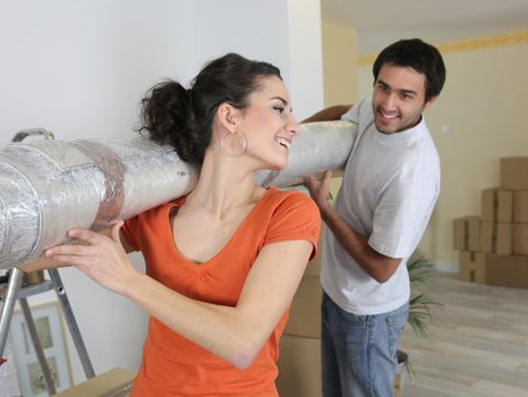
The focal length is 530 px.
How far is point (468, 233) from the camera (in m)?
5.152
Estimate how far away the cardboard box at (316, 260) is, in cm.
194.8
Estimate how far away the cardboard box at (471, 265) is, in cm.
512.1
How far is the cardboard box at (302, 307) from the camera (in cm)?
197.4
